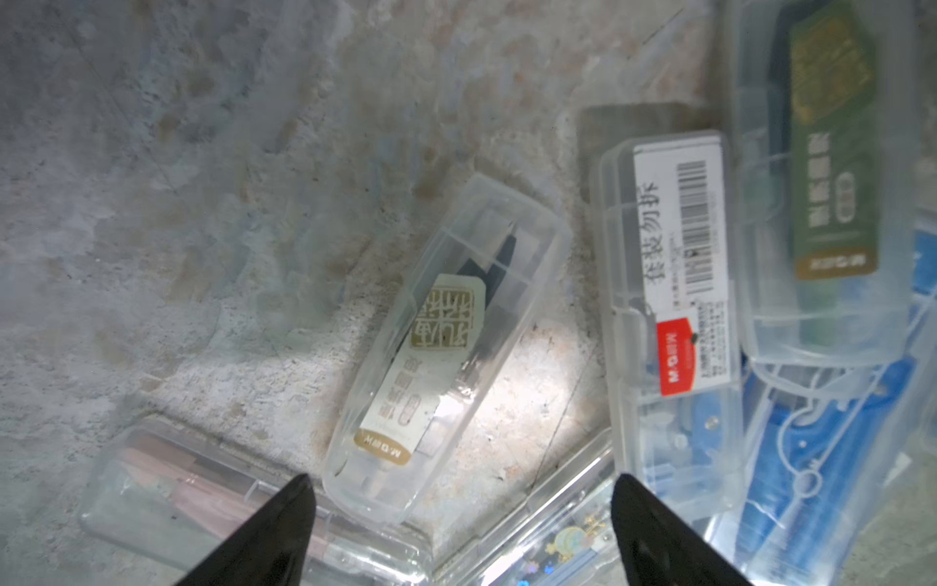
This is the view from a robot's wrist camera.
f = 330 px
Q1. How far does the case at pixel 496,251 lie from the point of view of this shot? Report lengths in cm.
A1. The case at pixel 496,251 sits 12.6 centimeters from the camera.

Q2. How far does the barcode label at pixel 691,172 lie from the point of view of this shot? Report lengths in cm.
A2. The barcode label at pixel 691,172 sits 10.5 centimeters from the camera.

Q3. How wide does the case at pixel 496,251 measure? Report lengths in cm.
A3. The real width of the case at pixel 496,251 is roughly 5.0 centimeters.

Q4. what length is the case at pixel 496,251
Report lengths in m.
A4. The actual length of the case at pixel 496,251 is close to 0.149 meters.

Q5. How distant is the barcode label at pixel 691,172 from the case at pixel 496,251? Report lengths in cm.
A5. A straight line from the case at pixel 496,251 to the barcode label at pixel 691,172 would be 6.7 centimeters long.

